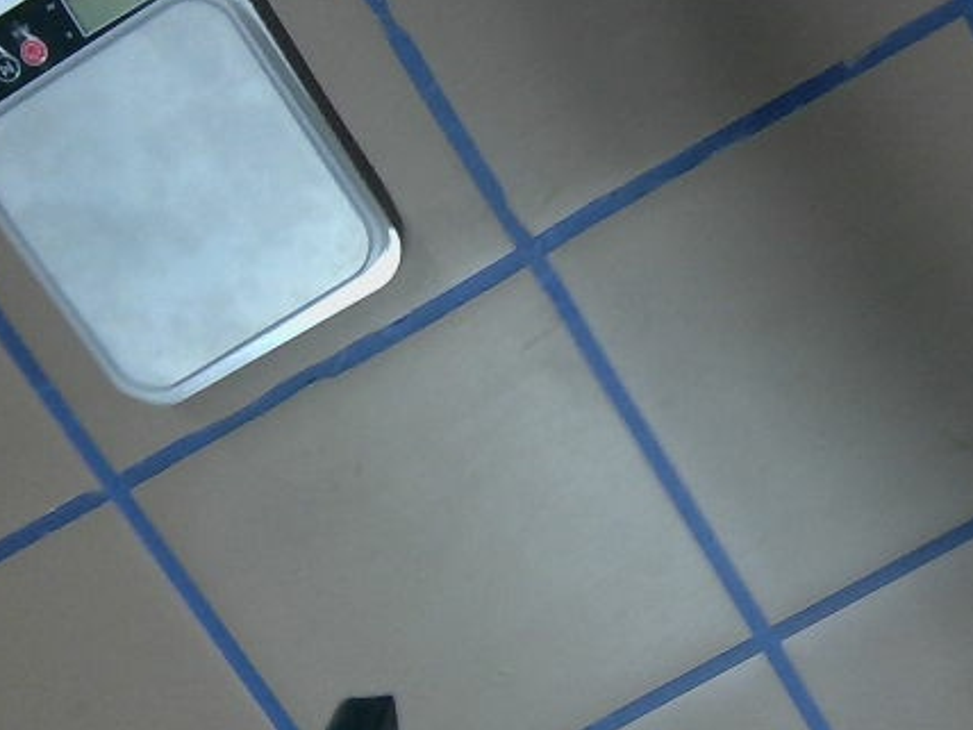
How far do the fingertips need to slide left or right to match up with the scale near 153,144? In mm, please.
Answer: Left 224 millimetres.
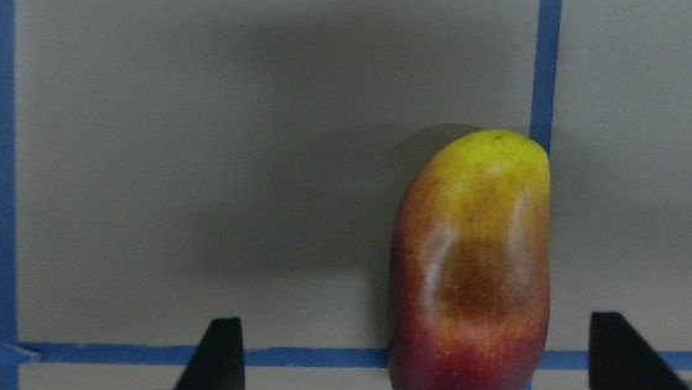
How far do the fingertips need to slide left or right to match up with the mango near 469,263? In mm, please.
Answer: Right 26 millimetres.
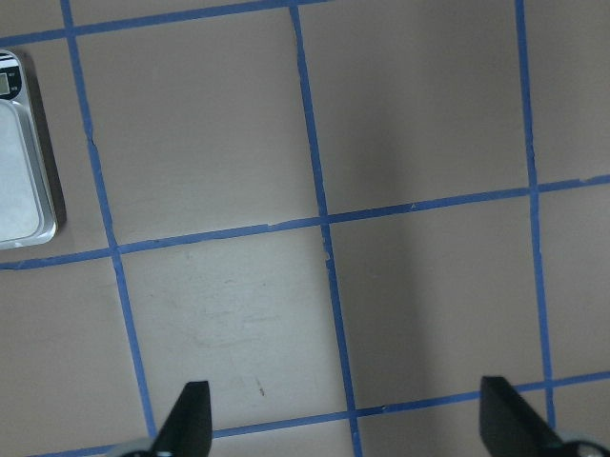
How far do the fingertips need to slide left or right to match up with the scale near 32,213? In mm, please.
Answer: Left 300 millimetres.
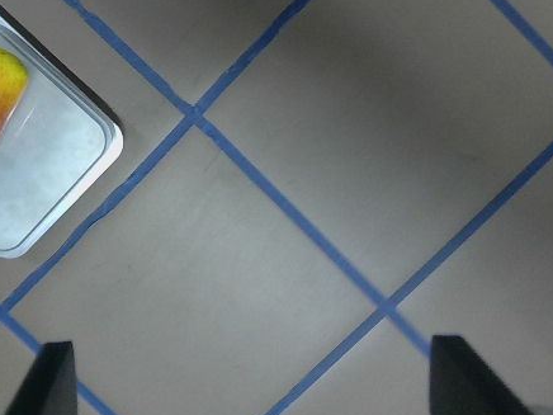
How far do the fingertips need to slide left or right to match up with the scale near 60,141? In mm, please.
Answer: Left 127 millimetres.
